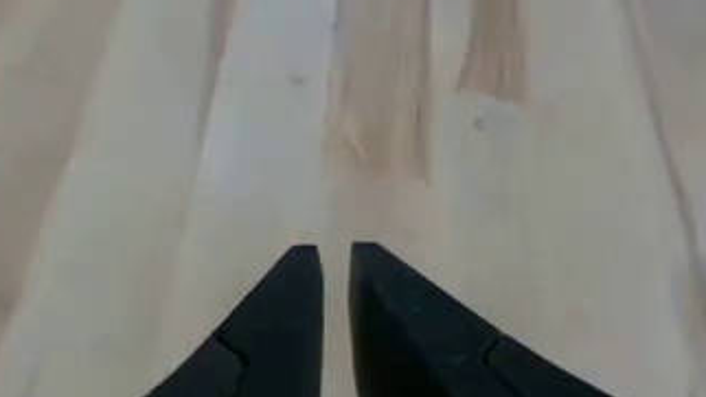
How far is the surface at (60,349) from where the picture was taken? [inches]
8.4
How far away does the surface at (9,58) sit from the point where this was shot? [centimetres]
26.6
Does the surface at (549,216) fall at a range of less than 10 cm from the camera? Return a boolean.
false
